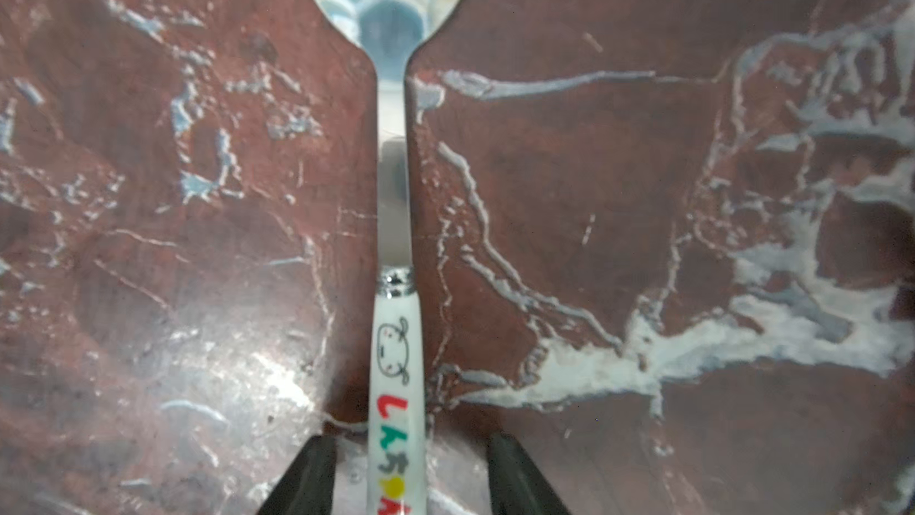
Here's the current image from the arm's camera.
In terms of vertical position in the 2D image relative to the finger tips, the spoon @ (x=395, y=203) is further up.
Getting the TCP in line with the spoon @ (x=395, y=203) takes 0 centimetres to the left and 6 centimetres up.
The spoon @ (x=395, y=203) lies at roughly 9 centimetres from the camera.
